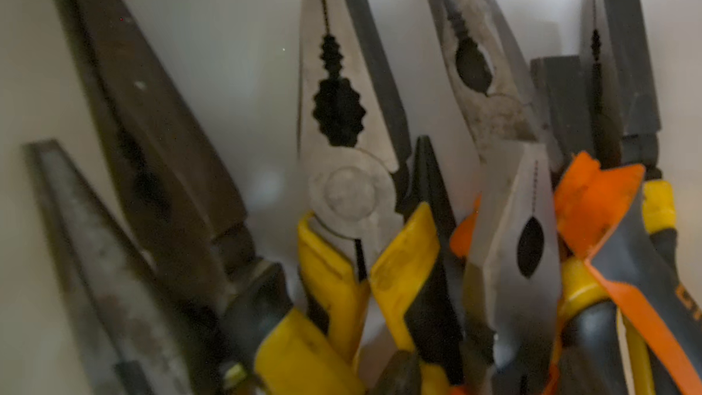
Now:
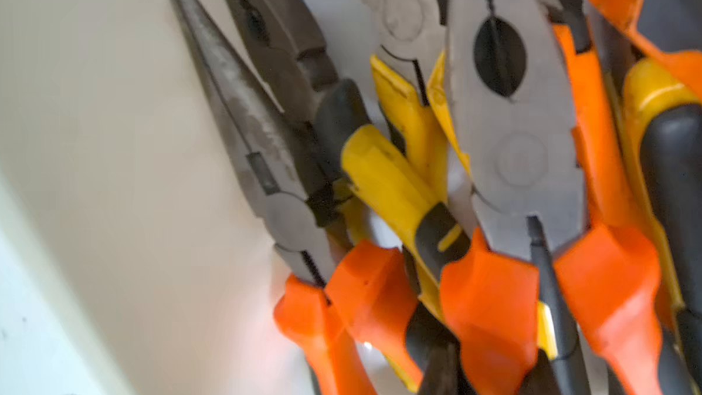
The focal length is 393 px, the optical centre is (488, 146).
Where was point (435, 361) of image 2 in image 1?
out of view
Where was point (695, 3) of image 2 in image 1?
[633, 249]
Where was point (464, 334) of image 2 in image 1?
out of view
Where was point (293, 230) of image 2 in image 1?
out of view
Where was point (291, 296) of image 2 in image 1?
out of view
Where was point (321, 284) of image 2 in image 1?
out of view
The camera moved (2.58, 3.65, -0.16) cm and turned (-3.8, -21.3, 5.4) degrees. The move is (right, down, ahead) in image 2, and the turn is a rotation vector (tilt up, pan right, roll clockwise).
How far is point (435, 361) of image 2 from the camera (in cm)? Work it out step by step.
In image 1: out of view, so can't triangulate
Depth ~ 7.7 cm
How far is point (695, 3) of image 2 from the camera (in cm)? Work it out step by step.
In image 1: (633, 249)
Lens distortion: small, but non-square pixels can throw off triangulation
Depth ~ 7.3 cm
